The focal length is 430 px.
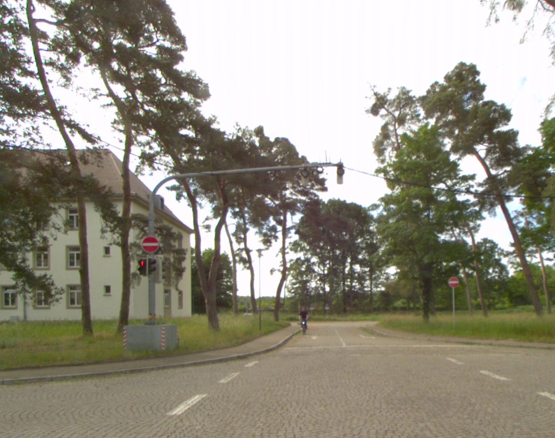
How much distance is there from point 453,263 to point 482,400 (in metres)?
21.3

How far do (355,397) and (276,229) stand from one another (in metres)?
43.2

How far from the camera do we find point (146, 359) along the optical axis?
550 inches

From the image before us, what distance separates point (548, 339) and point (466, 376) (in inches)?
424

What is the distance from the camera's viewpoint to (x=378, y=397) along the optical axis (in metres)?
7.33

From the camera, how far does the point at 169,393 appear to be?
862 centimetres

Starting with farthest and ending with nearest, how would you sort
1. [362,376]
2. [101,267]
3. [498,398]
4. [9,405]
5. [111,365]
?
[101,267], [111,365], [362,376], [9,405], [498,398]

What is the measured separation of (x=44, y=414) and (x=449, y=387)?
7666mm

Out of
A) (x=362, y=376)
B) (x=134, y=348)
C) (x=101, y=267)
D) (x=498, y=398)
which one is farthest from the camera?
(x=101, y=267)

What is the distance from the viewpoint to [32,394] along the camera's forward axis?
9257mm

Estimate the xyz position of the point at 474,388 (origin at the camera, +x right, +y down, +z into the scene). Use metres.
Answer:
(4.16, 3.47, 8.02)

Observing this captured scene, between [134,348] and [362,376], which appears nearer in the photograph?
[362,376]

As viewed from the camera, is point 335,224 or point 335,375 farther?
point 335,224

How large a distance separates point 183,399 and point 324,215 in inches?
1347

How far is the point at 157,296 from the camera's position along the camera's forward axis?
44351 mm

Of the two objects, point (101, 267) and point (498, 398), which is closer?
point (498, 398)

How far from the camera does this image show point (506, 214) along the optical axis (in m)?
27.2

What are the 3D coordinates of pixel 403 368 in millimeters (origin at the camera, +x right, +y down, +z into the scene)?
(3566, 4131, 11091)

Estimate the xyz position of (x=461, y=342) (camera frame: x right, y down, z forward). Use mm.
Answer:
(9075, 5882, 19178)

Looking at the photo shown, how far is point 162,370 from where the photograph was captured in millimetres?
12289

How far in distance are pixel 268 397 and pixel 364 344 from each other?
13.0 meters

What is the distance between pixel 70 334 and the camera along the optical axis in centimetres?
2649

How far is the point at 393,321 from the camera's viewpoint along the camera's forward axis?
34.6m
